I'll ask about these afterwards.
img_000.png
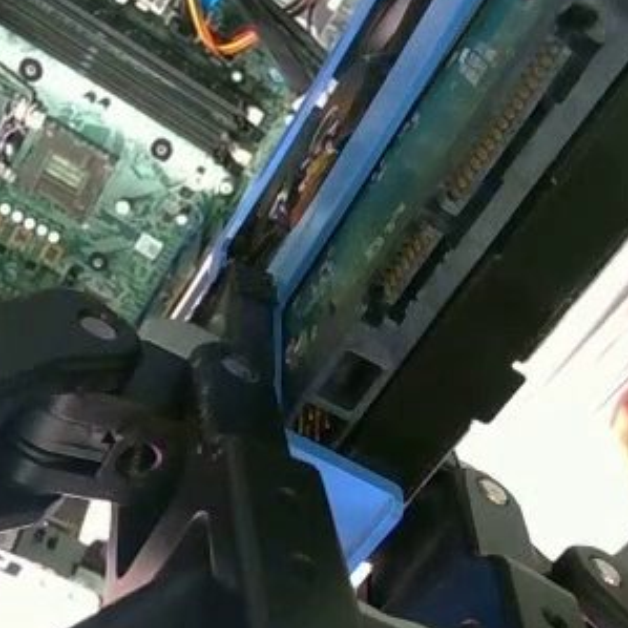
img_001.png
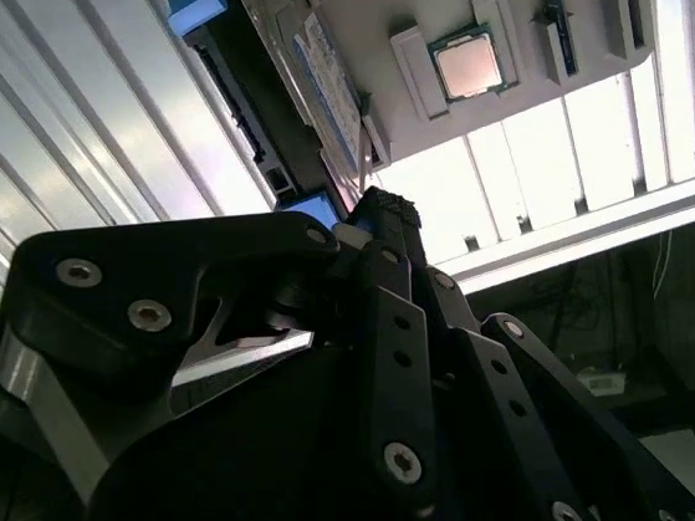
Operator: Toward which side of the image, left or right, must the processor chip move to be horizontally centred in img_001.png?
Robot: Left.
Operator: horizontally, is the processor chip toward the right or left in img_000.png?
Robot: Left.
